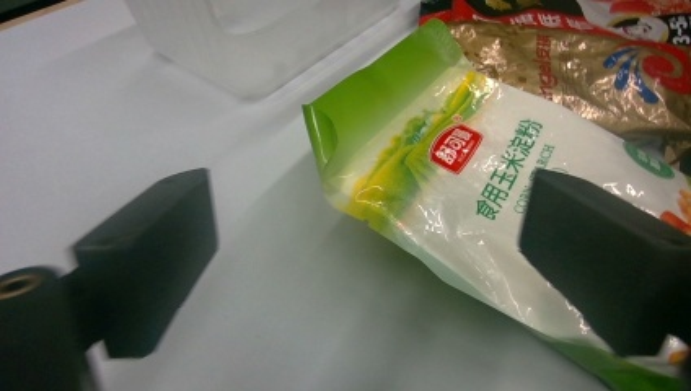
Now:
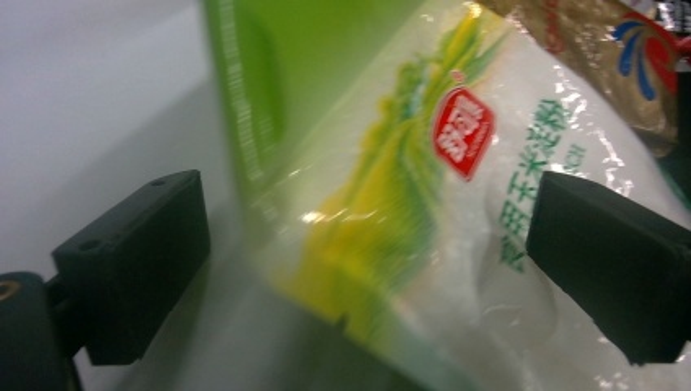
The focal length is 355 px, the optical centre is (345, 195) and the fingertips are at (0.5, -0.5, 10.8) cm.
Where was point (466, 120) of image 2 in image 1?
[457, 141]
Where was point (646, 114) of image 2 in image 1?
[648, 113]
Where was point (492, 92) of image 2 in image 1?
[483, 123]
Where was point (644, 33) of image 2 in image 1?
[640, 54]
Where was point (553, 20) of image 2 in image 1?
[545, 66]
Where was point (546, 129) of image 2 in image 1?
[524, 138]
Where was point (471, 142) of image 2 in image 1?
[461, 153]
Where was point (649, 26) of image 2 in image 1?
[646, 48]
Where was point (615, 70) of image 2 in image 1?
[610, 88]
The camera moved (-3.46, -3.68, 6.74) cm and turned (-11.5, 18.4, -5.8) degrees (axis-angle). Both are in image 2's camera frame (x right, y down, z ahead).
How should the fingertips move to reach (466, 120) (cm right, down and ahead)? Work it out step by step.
Match in image 1: (457, 141)
Lens distortion: small
With the camera's turn undone = (457, 141) rotated by (11.5, -18.4, 5.8) degrees = (350, 75)
Parallax in x = 350 - 466 = -116 px
Pixels from centre = 350 - 345 = 5 px
Depth = (focal length * move right - pixels from centre * move ahead) / parallax = (355 * (-3.46) - 5 * 6.74) / (-116) = (-1228.3 - 33.7) / (-116) = -1262 / (-116) = 10.9 cm
Right of the camera = (x - centre x) * depth / focal length = (466 - 345) * 10.9 / 355 = 3.7 cm
Down from the camera = (y - centre y) * depth / focal length = (120 - 195) * 10.9 / 355 = -2.3 cm
Offset = (right, down, depth) - fingertips = (3.7, -2.3, 10.9) - (0.5, -0.5, 10.8) = (3.2, -1.8, 0.1) cm
Between the fingers? maybe
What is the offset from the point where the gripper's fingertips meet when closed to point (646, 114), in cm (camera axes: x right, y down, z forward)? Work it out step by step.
Match in image 1: (648, 113)
Lens distortion: small
With the camera's turn undone = (648, 113) rotated by (11.5, -18.4, 5.8) degrees = (508, 79)
Parallax in x = 508 - 646 = -138 px
Pixels from centre = 508 - 345 = 163 px
Depth = (focal length * move right - pixels from centre * move ahead) / parallax = (355 * (-3.46) - 163 * 6.74) / (-138) = (-1228.3 - 1098.62) / (-138) = -2326.92 / (-138) = 16.9 cm
Right of the camera ≈ 14.5 cm
Down from the camera ≈ -3.9 cm
Offset = (right, down, depth) - fingertips = (14.5, -3.9, 16.9) - (0.5, -0.5, 10.8) = (14.0, -3.4, 6.1) cm
Between the fingers? no
